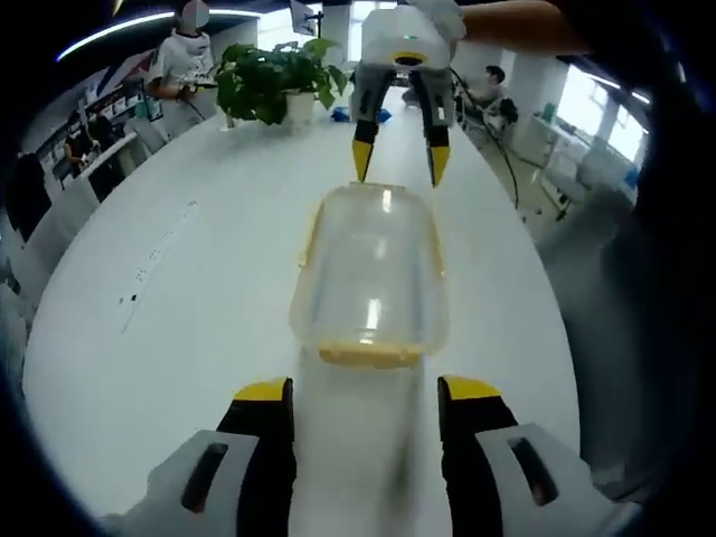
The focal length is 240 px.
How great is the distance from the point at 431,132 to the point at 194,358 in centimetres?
33.6

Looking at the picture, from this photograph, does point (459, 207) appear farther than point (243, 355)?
Yes

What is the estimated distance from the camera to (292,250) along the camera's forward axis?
28.3 cm

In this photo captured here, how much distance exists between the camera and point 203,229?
0.30 metres

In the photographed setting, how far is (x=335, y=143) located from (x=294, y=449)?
56.5 centimetres

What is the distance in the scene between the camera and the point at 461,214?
1.157 feet

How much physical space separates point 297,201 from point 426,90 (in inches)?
9.63

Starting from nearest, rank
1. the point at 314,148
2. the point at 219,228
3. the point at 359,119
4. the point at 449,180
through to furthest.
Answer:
the point at 359,119
the point at 219,228
the point at 449,180
the point at 314,148

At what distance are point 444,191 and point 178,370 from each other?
46.8cm

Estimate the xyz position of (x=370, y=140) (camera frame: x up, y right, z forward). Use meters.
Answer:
(0.130, 0.005, 0.219)

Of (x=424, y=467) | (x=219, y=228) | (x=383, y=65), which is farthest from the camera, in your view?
(x=219, y=228)

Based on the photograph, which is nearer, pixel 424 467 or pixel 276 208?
pixel 424 467

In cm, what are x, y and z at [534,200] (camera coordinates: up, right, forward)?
(70.1, 176.6, 195.6)

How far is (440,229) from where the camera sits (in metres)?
0.32

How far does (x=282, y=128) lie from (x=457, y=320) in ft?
2.25

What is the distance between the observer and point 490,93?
218.7 cm

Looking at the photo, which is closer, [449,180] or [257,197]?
[257,197]

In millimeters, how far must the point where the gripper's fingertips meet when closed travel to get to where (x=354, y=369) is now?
83

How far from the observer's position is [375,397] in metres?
0.18

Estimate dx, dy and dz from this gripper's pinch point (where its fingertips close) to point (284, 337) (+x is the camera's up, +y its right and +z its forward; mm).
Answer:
(-16, -75, 88)

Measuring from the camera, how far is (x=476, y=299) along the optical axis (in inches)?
9.92

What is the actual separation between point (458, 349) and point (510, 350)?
6.6 centimetres

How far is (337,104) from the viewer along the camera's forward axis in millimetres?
795

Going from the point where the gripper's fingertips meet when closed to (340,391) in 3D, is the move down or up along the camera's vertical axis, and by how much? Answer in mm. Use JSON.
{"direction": "down", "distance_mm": 55}

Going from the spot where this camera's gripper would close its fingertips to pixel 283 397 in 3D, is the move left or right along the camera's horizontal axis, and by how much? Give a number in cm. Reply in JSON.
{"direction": "left", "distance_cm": 3.1}

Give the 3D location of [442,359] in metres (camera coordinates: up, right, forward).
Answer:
(-0.088, 0.073, 0.206)

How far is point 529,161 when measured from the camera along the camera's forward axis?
2.68 m
